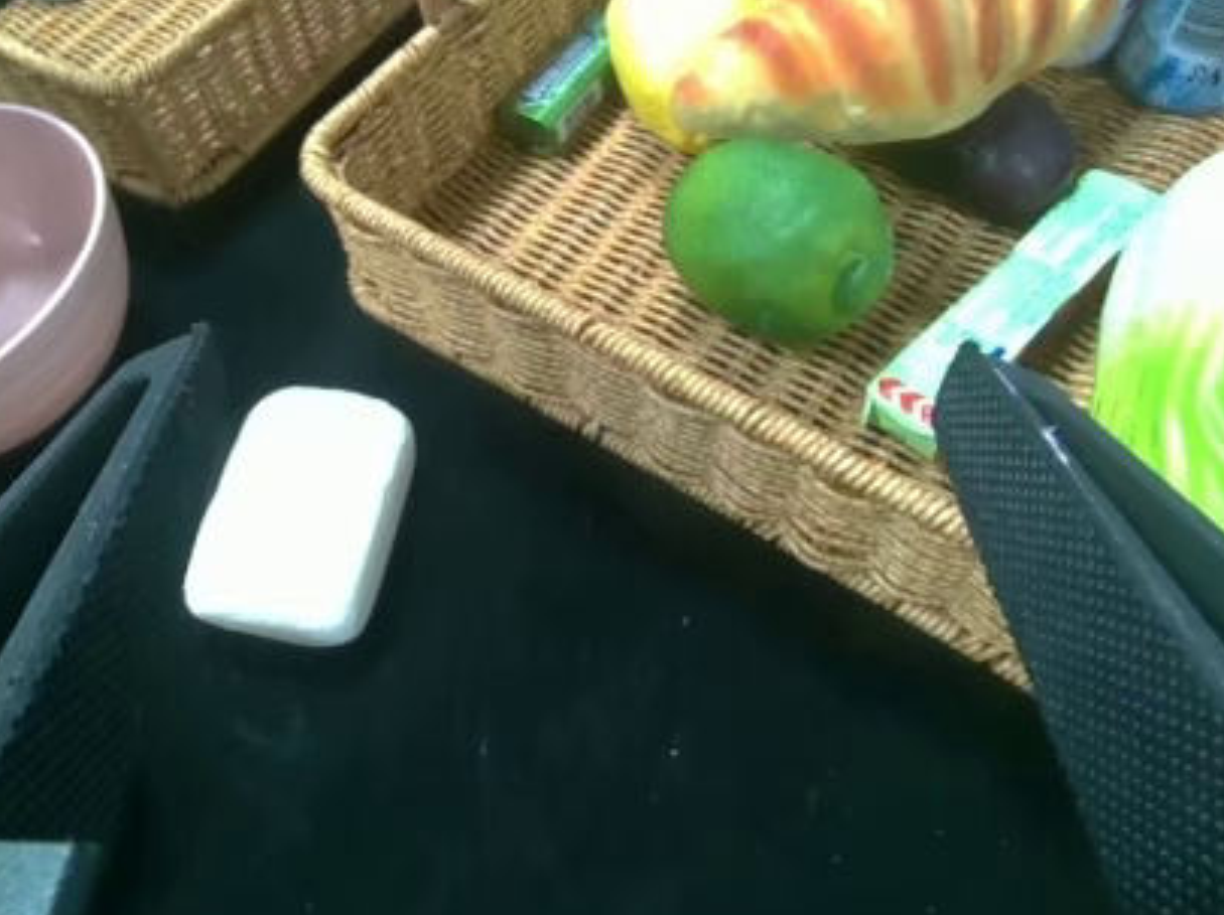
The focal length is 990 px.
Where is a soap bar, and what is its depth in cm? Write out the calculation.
Position in the image: (303, 517)
Edge pixels: (267, 638), (337, 391)
Span in pixels = sqrt((337 - 267)^2 + (638 - 391)^2) = 257 px
Physical span: about 8.7 cm
Distance from the camera = focal length * physical span / span in pixels = 990 * 8.7 / 257 = 33.5 cm
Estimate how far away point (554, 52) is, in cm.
42.0
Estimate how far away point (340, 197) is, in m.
0.329
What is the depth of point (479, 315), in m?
0.331
